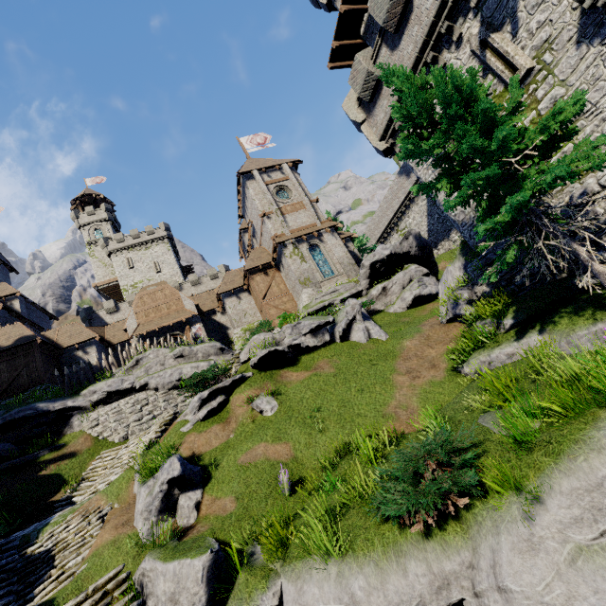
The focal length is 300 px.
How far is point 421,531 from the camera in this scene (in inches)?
192

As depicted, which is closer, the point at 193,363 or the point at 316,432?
the point at 316,432

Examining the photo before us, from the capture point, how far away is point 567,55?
905 centimetres

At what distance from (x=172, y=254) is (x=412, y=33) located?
5069 cm

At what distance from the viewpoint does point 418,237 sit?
23.8 m

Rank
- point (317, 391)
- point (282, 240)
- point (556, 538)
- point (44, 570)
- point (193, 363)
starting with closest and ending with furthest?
point (556, 538) → point (44, 570) → point (317, 391) → point (193, 363) → point (282, 240)

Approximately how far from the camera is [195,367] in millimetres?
19859

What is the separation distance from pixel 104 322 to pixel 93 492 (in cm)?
3571

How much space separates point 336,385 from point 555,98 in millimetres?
12614

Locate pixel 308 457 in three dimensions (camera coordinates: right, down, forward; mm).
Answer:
(177, 5273, 10320)

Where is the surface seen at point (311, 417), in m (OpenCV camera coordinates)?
(0.35, 4.45, 11.80)

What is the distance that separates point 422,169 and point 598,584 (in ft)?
50.6

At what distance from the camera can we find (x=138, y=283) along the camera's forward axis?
51.4 metres

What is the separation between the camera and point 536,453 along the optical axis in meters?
4.61

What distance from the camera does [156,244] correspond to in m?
55.0

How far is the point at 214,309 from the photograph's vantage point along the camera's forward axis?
33938mm

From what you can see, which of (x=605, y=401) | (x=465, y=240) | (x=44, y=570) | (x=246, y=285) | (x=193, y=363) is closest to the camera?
(x=605, y=401)

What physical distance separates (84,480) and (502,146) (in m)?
20.7

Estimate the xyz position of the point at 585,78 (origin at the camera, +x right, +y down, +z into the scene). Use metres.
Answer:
(8.29, -6.59, 8.88)

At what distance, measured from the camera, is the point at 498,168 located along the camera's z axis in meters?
7.90

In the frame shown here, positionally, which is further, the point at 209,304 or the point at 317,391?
the point at 209,304

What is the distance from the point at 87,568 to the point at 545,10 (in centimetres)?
2065

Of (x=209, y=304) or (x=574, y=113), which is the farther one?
(x=209, y=304)
